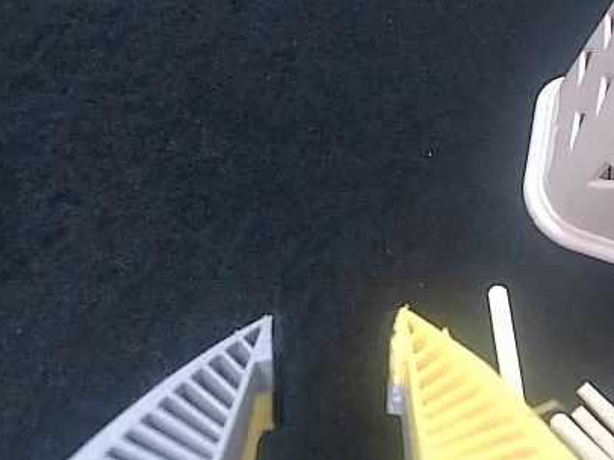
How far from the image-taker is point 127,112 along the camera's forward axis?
21.4 cm

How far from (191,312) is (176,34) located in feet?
0.324

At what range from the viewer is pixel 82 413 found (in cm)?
17.1

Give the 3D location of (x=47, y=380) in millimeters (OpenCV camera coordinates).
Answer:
(-63, 37, 174)

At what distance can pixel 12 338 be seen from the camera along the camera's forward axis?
17.8 cm

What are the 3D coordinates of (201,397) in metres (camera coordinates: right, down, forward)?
(-0.015, 0.024, 0.102)

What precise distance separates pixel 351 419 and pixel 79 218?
9.3 centimetres

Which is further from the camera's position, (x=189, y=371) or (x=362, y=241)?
(x=362, y=241)

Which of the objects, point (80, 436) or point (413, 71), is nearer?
point (80, 436)

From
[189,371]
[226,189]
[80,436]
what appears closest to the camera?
[189,371]

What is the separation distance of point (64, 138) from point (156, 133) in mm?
26

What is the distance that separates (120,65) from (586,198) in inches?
5.86

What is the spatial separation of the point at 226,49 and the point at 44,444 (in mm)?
132

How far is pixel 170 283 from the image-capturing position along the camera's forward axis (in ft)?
0.621

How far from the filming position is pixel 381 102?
0.751ft

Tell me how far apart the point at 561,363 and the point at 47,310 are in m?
0.140

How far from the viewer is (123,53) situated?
0.225 m

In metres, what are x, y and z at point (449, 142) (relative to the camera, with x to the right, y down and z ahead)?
(0.047, -0.029, 0.224)

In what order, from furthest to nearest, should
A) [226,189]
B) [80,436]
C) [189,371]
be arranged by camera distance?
[226,189] > [80,436] > [189,371]

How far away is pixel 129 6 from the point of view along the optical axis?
0.235m

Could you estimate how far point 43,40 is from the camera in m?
0.223

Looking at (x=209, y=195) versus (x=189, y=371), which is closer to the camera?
(x=189, y=371)

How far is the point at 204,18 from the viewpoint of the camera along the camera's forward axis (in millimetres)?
236
